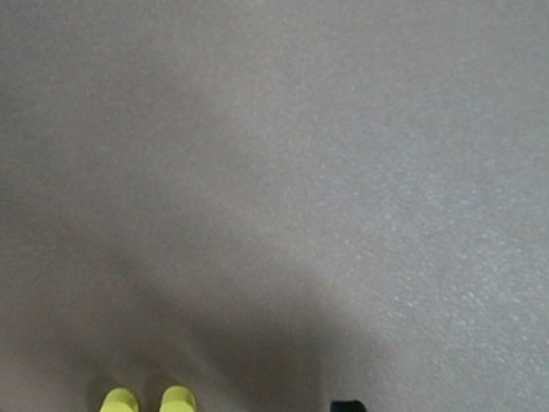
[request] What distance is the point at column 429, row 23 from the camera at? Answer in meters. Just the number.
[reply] 0.151
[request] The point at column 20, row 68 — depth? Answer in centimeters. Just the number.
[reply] 14.2
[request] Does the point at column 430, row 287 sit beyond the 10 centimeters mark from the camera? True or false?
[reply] True.
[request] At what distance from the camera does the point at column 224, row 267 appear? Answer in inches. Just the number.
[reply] 6.1
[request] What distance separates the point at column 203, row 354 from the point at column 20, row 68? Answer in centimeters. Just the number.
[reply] 8.4
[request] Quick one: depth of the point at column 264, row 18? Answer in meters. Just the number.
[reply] 0.146
